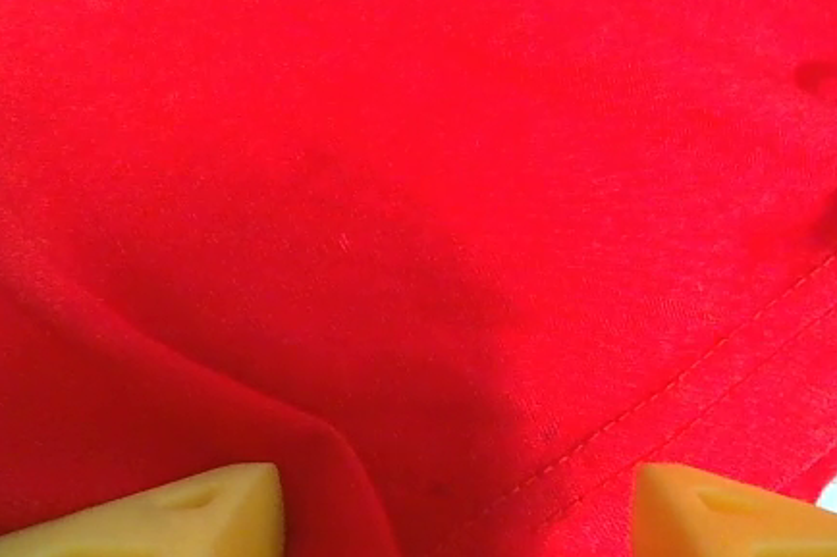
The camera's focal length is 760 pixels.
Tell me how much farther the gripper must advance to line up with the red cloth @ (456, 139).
37 mm along the approach axis.
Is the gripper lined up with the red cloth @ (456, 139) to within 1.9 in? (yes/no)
yes
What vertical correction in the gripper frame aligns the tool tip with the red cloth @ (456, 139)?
Go 35 mm up.
